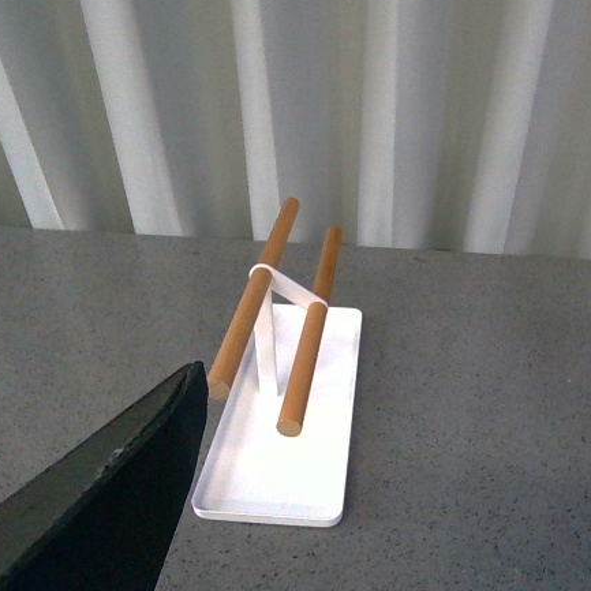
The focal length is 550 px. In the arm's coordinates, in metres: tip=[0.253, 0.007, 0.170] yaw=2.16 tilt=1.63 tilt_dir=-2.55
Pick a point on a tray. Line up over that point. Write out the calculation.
Tray: pixel (279, 455)
Going straight down, the gripper lands: below the picture
Offset right in the picture ≈ -0.075 m
Offset up in the picture ≈ 0.237 m
Picture right, in the arm's axes = (cos(yaw), sin(yaw)) = (cos(2.16), sin(2.16)) = (-0.556, 0.831)
Picture up, in the arm's axes = (-sin(yaw), cos(yaw)) = (-0.831, -0.556)
Move = offset right × picture right + offset up × picture up = -0.075 × (-0.556, 0.831) + 0.237 × (-0.831, -0.556) = (-0.155, -0.194) m
New position = tip + move = (0.253, 0.007) + (-0.155, -0.194) = (0.098, -0.187) m
Distance to move = √((-0.155)² + (-0.194)²) = 0.248 m
Lined up to begin with (within 0.02 m)? 0.248 ≥ 0.02, so no
